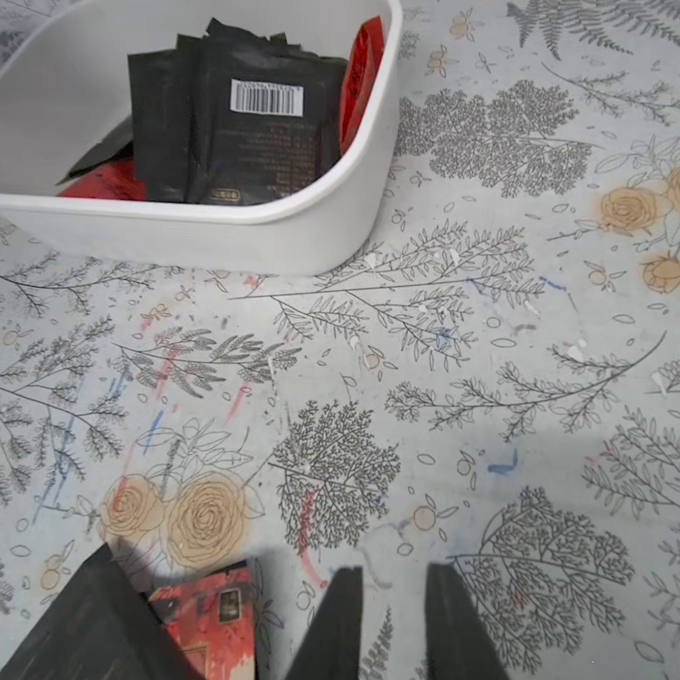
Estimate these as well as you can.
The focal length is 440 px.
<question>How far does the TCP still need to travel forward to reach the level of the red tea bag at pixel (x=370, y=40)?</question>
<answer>About 20.9 cm.</answer>
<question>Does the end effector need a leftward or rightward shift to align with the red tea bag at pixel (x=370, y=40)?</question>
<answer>Left, I think.</answer>
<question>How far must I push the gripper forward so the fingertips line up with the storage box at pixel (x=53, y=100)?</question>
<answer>The storage box at pixel (x=53, y=100): 25.8 cm.</answer>
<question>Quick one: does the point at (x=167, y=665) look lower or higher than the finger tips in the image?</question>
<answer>In the image, the point at (x=167, y=665) appears lower than the finger tips.</answer>
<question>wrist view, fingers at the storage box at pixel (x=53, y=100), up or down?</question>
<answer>Up from the camera's view.</answer>
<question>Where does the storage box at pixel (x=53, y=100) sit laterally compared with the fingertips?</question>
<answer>I'd say 22.6 cm left.</answer>
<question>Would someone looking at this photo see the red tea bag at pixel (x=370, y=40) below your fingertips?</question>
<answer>No.</answer>
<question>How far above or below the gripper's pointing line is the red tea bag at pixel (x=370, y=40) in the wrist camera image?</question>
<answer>Approximately 11.6 cm up.</answer>
